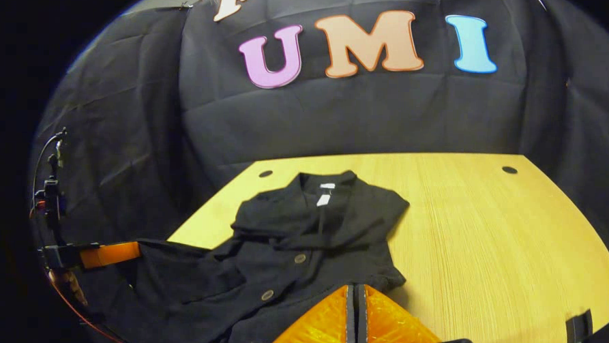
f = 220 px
> From the camera's point of view, is the point at (508, 136) or the point at (455, 258) farther away?
The point at (508, 136).
> does the point at (228, 163) exceed 300 cm in distance from the camera
Return a boolean.
False
> How far is the point at (494, 341) from me, looking through this camera, in cm?
Approximately 10.9 cm.
